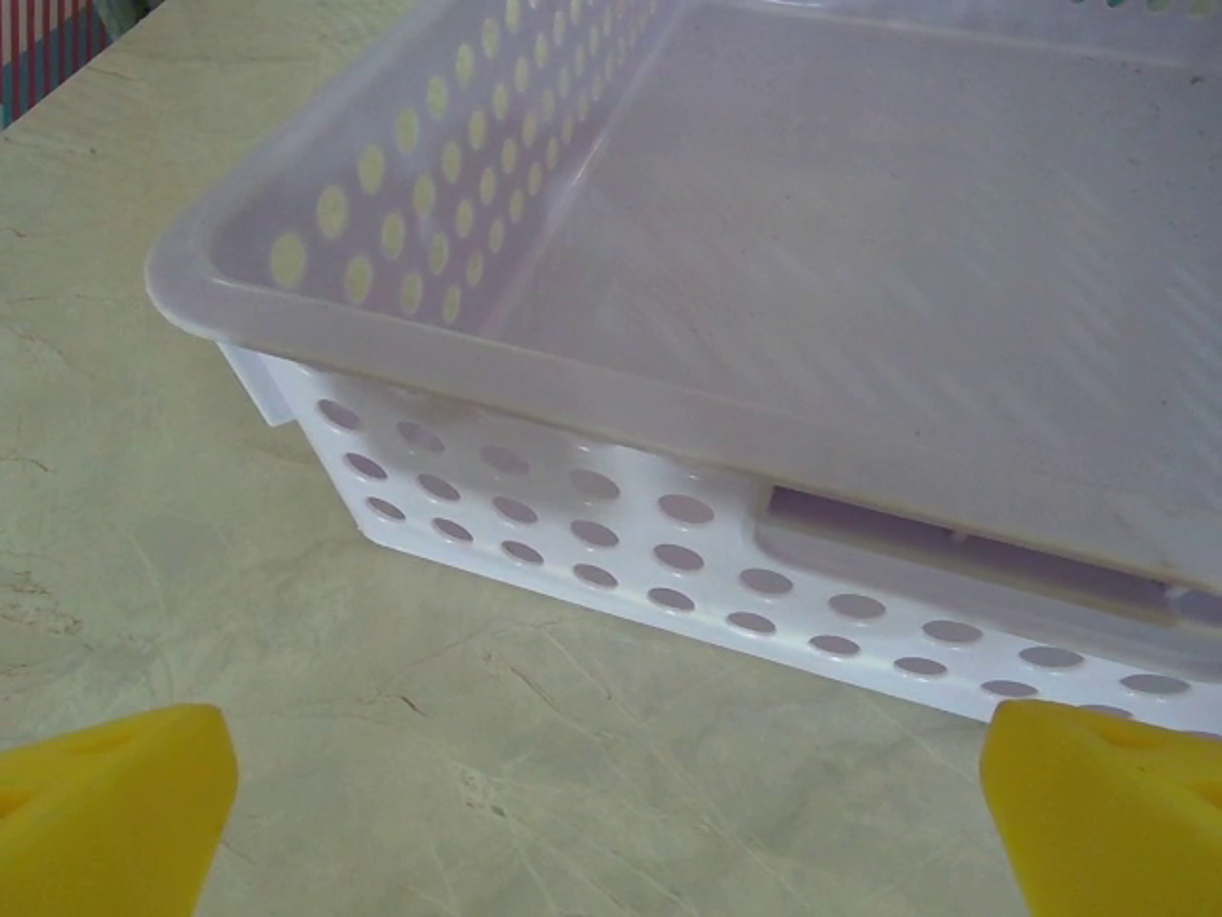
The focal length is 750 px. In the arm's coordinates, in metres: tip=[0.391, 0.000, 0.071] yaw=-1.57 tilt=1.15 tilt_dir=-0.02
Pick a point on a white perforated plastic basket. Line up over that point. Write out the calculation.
White perforated plastic basket: at (608, 281)
Where the gripper would land: (598, 849)
Gap right in the picture ≈ 0.003 m
Gap up in the picture ≈ 0.152 m
Picture right, in the arm's axes = (cos(yaw), sin(yaw)) = (cos(-1.57), sin(-1.57)) = (0.001, -1.000)
Picture up, in the arm's axes = (-sin(yaw), cos(yaw)) = (1.000, 0.001)
Move = gap right × picture right + gap up × picture up = 0.003 × (0.001, -1.000) + 0.152 × (1.000, 0.001) = (0.152, -0.003) m
Target = tip + move = (0.391, 0.000) + (0.152, -0.003) = (0.543, -0.003) m
Distance to move = √(0.152² + (-0.003)²) = 0.152 m
Lined up already (within 0.02 m)? 0.152 ≥ 0.02, so no
